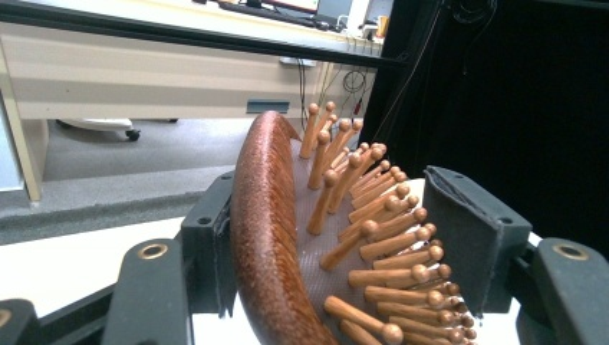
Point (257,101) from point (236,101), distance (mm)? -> ~99 millimeters
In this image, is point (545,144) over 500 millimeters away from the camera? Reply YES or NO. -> YES
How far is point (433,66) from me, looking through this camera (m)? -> Depth: 1.312 meters.
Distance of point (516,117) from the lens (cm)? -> The camera is 114.4 centimeters from point (516,117).
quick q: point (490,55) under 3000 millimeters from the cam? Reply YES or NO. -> YES
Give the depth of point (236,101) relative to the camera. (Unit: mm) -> Looks like 1352 millimeters.
